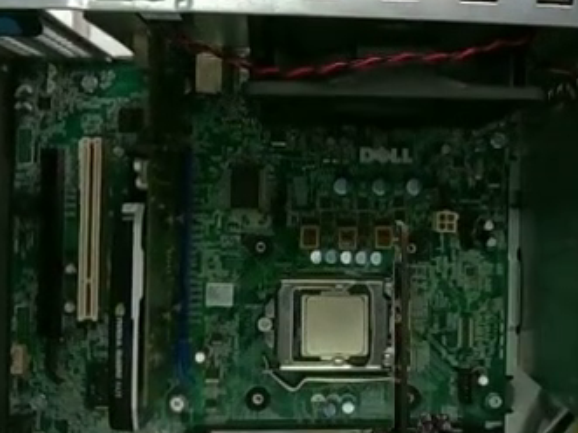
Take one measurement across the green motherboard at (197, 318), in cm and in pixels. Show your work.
Actual size ≈ 24.3 cm
Opposite edges: (12, 312), (505, 328)
Size in the image = √((505 − 12)² + (328 − 312)²) = 493 px
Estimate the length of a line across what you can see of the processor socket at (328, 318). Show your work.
Actual size ≈ 4.5 cm
Opposite edges: (328, 280), (328, 371)
Size in the image = 371 − 280 = 91 px
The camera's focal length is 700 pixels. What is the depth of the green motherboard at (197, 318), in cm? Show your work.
Distance from the camera = focal length × actual size / size in the image = 700 × 24.3 / 493 = 34.5 cm
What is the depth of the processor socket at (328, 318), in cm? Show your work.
Distance from the camera = focal length × actual size / size in the image = 700 × 4.5 / 91 = 34.6 cm
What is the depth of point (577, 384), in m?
0.284
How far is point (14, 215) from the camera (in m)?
0.334
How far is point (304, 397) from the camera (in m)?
0.345
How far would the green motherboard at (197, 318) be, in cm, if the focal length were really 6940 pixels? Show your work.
Distance from the camera = focal length × actual size / size in the image = 6940 × 24.3 / 493 = 342.1 cm
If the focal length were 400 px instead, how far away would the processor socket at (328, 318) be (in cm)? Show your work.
Distance from the camera = focal length × actual size / size in the image = 400 × 4.5 / 91 = 19.8 cm
